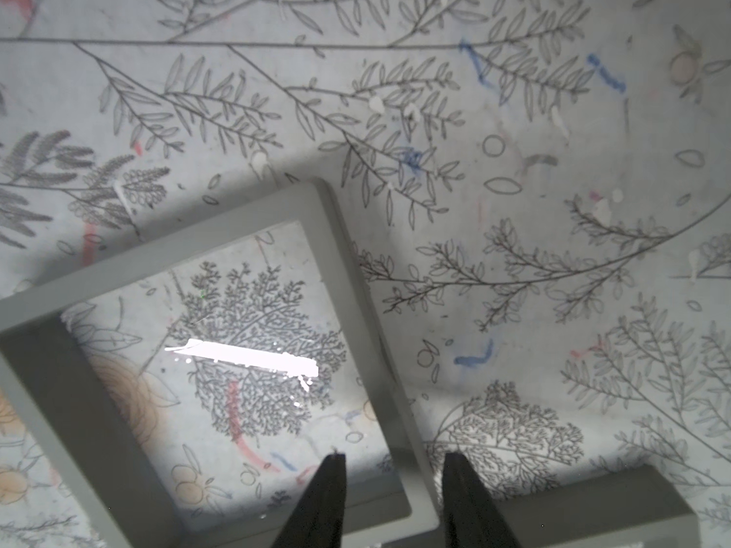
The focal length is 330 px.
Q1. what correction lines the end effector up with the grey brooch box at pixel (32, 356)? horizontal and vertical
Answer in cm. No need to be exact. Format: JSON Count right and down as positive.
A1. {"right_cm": -11, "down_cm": -2}

